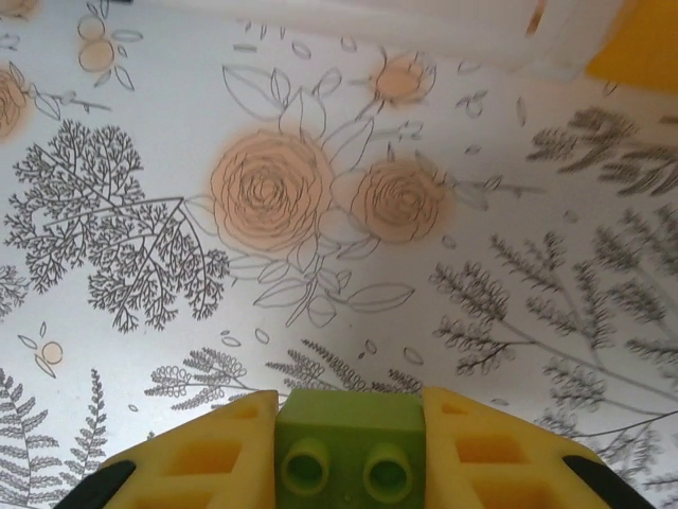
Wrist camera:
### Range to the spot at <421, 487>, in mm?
Around 74 millimeters

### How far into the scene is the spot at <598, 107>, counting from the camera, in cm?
Around 12.7 centimeters

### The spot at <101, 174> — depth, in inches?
Around 5.5 inches

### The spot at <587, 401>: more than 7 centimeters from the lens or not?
Yes

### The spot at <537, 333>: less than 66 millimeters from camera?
No

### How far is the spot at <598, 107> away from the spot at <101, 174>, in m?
Around 0.162 meters

